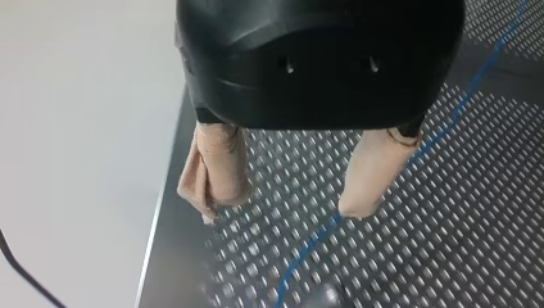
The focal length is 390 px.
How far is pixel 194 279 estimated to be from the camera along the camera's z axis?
0.34m

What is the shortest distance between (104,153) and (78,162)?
25 millimetres

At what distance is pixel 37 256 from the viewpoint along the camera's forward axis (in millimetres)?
323

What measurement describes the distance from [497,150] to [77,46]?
1.806 feet

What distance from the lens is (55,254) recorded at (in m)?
0.33

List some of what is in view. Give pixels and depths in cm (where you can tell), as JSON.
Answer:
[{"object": "blue cable", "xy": [293, 266]}, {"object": "table", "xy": [450, 245], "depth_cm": 42.7}]

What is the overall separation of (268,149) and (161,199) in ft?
0.43

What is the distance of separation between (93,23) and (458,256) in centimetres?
51.1

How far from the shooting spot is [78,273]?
324 mm

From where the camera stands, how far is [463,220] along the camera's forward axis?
1.481 feet

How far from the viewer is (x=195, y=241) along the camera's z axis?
36.1 centimetres

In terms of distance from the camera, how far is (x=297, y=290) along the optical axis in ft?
1.18

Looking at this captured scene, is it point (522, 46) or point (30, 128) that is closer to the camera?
point (30, 128)

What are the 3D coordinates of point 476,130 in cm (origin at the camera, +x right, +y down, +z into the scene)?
(27.8, -5.0, 54.4)

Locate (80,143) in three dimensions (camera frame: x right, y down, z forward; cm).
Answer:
(-19.6, -2.3, 39.1)

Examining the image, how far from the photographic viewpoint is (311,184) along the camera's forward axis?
428mm

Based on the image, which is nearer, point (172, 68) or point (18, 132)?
point (18, 132)
